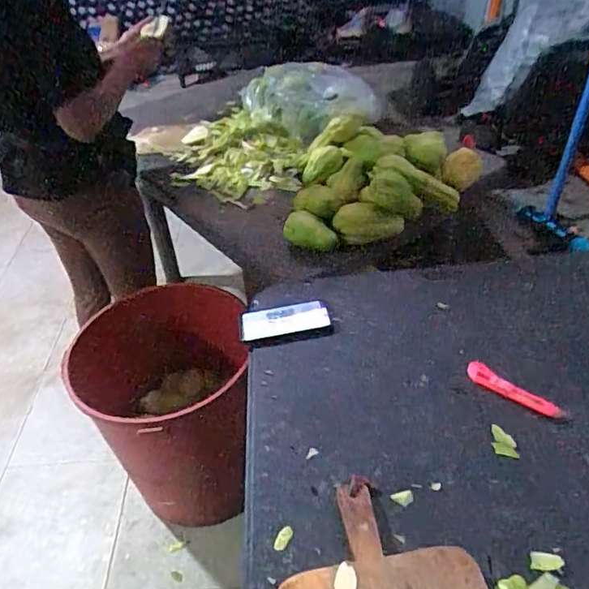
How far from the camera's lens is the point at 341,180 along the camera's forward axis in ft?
4.23

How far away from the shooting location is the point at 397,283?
1.03 metres

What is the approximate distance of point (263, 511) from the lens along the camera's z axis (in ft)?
2.31

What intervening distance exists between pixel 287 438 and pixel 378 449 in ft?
0.45

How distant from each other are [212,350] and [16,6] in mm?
899

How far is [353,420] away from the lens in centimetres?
80.1

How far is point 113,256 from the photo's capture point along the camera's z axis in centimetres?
136.7

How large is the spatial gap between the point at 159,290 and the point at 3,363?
1016 millimetres

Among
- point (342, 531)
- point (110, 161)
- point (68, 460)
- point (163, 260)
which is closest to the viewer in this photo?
point (342, 531)

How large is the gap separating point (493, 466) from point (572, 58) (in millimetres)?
1704

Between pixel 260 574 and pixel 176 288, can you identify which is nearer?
pixel 260 574

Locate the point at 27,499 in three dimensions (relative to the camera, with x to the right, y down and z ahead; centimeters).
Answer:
(-77.6, 59.6, 151.7)

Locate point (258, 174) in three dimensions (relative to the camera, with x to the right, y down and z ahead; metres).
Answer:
(-0.101, -0.337, 1.456)

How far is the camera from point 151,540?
4.593 ft

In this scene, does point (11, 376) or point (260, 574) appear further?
point (11, 376)

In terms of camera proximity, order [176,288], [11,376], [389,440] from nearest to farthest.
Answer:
[389,440] < [176,288] < [11,376]

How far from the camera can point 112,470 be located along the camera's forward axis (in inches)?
60.49

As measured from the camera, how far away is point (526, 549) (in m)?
0.65

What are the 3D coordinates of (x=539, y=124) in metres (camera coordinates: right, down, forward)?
(0.979, -0.681, 2.092)

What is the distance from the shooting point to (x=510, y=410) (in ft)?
2.58

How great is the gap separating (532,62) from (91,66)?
5.856ft

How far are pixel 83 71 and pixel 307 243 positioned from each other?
1.907 ft
